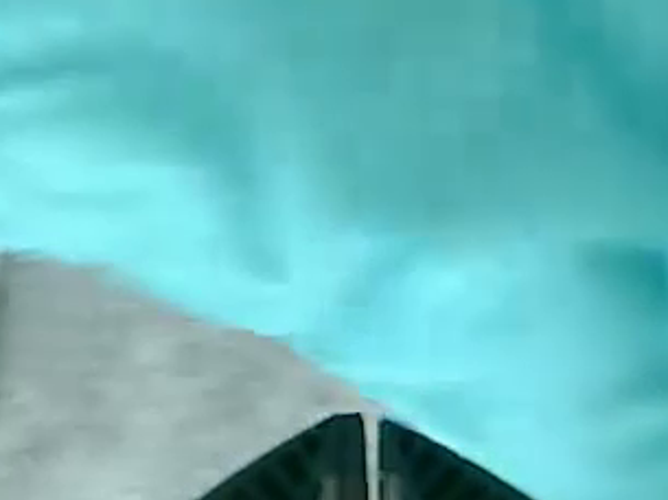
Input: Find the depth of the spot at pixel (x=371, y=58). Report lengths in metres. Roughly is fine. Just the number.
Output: 0.17
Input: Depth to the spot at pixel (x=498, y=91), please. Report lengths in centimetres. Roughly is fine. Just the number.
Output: 17
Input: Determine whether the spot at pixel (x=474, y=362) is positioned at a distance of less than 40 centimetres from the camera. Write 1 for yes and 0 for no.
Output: 1
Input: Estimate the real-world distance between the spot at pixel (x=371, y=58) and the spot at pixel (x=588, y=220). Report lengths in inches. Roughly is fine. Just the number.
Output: 2
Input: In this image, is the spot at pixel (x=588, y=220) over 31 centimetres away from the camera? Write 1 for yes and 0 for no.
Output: 0
